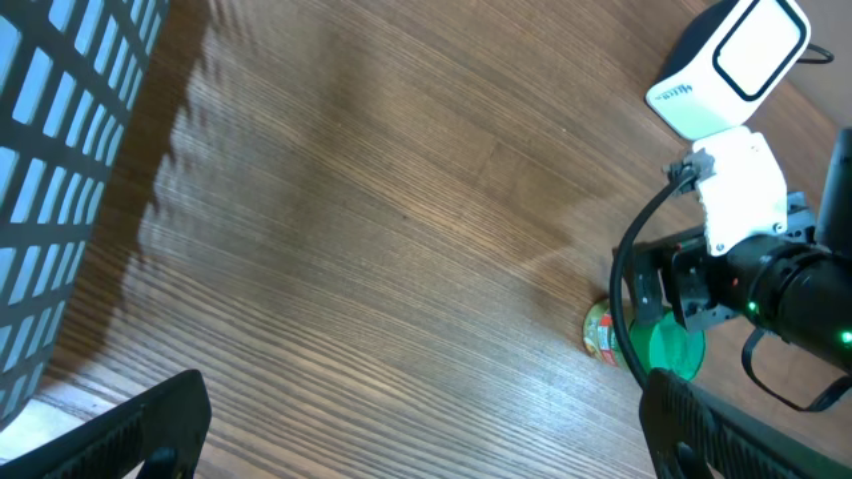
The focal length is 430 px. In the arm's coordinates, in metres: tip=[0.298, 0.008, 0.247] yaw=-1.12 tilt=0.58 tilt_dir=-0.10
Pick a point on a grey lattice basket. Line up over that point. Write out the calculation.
Grey lattice basket: pixel (75, 41)
Going straight down, the gripper lands at: (318, 291)
Error right in the image ~ -0.109 m
Error up in the image ~ 0.114 m
Image right, in the arm's axes = (cos(yaw), sin(yaw)) = (cos(-1.12), sin(-1.12)) = (0.436, -0.900)
Image up, in the arm's axes = (-sin(yaw), cos(yaw)) = (0.900, 0.436)
Move = error right * image right + error up * image up = -0.109 * (0.436, -0.900) + 0.114 * (0.900, 0.436) = (0.055, 0.148) m
New position = tip + move = (0.298, 0.008) + (0.055, 0.148) = (0.353, 0.156) m
Distance to move = sqrt(0.055**2 + 0.148**2) = 0.158 m
Lined up before moving (within 0.02 m)? 0.158 >= 0.02, so no
